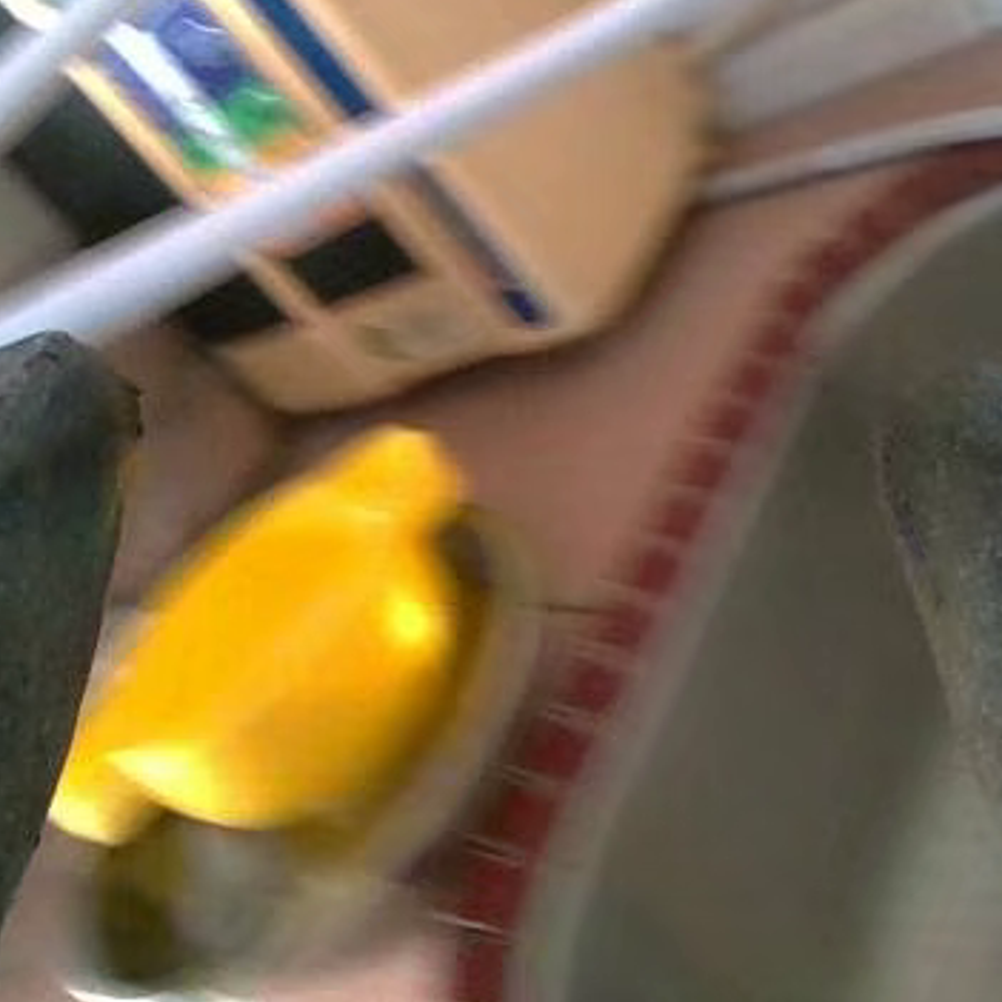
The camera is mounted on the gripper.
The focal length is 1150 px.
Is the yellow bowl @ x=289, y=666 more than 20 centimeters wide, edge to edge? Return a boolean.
False
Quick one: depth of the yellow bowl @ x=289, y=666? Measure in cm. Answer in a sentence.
That's 28.7 centimeters.
